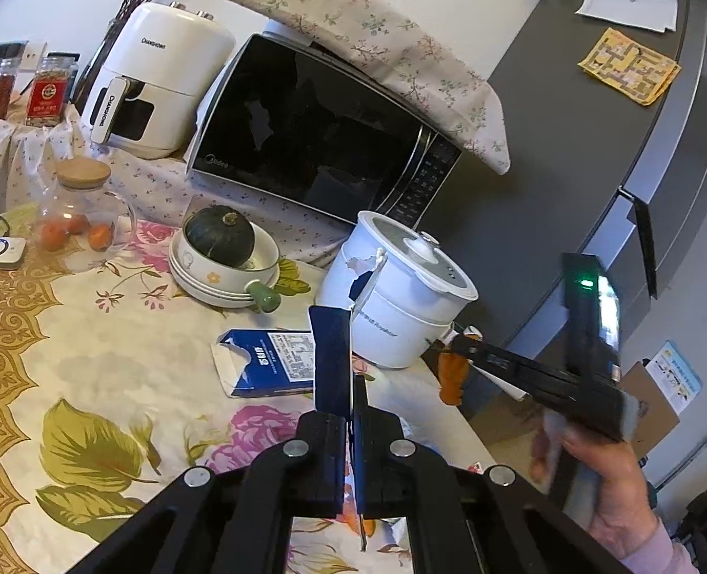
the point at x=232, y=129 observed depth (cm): 42.3
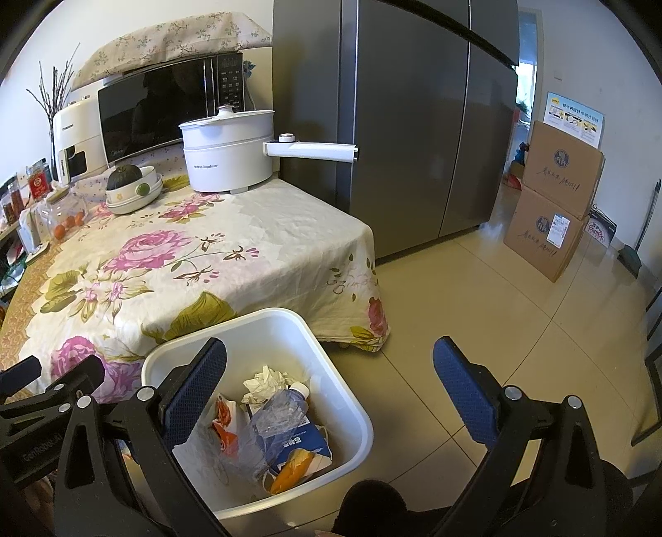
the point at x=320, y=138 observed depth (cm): 63.3
